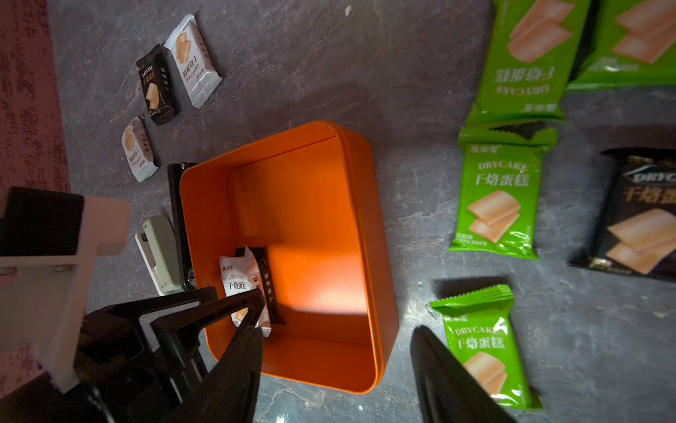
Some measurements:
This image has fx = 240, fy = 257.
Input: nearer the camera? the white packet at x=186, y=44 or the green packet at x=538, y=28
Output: The green packet.
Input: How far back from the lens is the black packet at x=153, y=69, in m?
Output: 0.312 metres.
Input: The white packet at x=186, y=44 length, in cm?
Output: 8.8 centimetres.
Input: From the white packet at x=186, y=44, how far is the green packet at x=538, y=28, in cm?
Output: 33.7 centimetres.
